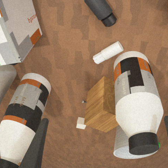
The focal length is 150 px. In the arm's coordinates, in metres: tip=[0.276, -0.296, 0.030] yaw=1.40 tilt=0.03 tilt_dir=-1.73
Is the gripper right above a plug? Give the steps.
Plug: at (108, 52)
Where the gripper would land: (107, 55)
Error right in the picture: about 0.001 m
Error up in the picture: about 0.003 m
Picture right, in the arm's axes = (cos(yaw), sin(yaw)) = (cos(1.40), sin(1.40)) = (0.170, 0.985)
Picture up, in the arm's axes = (-sin(yaw), cos(yaw)) = (-0.985, 0.170)
Move = error right * picture right + error up * picture up = 0.001 * (0.170, 0.985) + 0.003 * (-0.985, 0.170) = (-0.003, 0.001) m
New position = tip + move = (0.276, -0.296) + (-0.003, 0.001) = (0.273, -0.295) m
Length of the move = sqrt((-0.003)^2 + 0.001^2) = 0.003 m
Lined up (within 0.02 m)? 0.003 < 0.02, so yes
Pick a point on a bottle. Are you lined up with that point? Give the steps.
Bottle: at (137, 102)
Where the gripper would land: (107, 55)
Error right in the picture: about 0.030 m
Error up in the picture: about -0.003 m
Picture right, in the arm's axes = (cos(yaw), sin(yaw)) = (cos(1.40), sin(1.40)) = (0.170, 0.985)
Picture up, in the arm's axes = (-sin(yaw), cos(yaw)) = (-0.985, 0.170)
Move = error right * picture right + error up * picture up = 0.030 * (0.170, 0.985) + (-0.003) * (-0.985, 0.170) = (0.008, 0.029) m
New position = tip + move = (0.276, -0.296) + (0.008, 0.029) = (0.284, -0.267) m
Length of the move = sqrt(0.008^2 + 0.029^2) = 0.030 m
Lined up (within 0.02 m)? 0.030 >= 0.02, so no
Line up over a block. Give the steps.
Block: at (101, 106)
Where the gripper would land: (107, 55)
Error right in the picture: about -0.007 m
Error up in the picture: about -0.052 m
Picture right, in the arm's axes = (cos(yaw), sin(yaw)) = (cos(1.40), sin(1.40)) = (0.170, 0.985)
Picture up, in the arm's axes = (-sin(yaw), cos(yaw)) = (-0.985, 0.170)
Move = error right * picture right + error up * picture up = -0.007 * (0.170, 0.985) + (-0.052) * (-0.985, 0.170) = (0.050, -0.016) m
New position = tip + move = (0.276, -0.296) + (0.050, -0.016) = (0.326, -0.312) m
Length of the move = sqrt(0.050^2 + (-0.016)^2) = 0.052 m
Already lined up (within 0.02 m)? 0.052 >= 0.02, so no
